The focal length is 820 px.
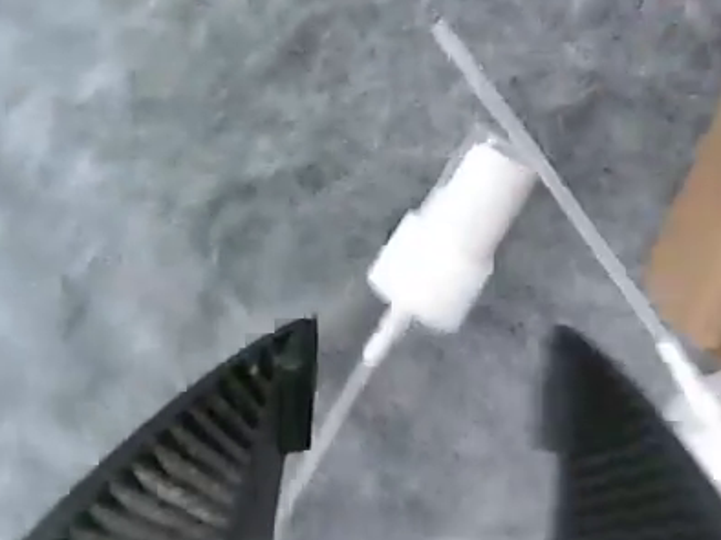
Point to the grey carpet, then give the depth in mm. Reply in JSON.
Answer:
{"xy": [81, 54], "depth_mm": 203}

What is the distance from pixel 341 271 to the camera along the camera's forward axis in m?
0.20

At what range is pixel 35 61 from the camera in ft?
0.68

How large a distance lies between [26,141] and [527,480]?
0.491 feet

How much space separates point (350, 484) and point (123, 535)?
0.414ft

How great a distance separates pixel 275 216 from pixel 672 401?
10.5 cm

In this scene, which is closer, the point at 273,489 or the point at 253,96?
the point at 273,489

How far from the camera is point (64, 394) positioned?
0.22 meters

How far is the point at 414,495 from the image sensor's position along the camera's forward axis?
21.0cm

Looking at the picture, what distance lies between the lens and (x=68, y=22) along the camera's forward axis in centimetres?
20.2

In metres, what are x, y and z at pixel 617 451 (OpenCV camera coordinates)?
(0.032, 0.023, 0.104)

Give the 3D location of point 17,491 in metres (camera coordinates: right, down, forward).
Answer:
(-0.092, 0.059, 0.233)

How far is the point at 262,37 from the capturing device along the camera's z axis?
0.19 metres

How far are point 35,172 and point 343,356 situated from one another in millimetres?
90

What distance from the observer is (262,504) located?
0.11m

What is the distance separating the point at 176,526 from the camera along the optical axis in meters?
0.09

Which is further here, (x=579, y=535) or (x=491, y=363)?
(x=491, y=363)
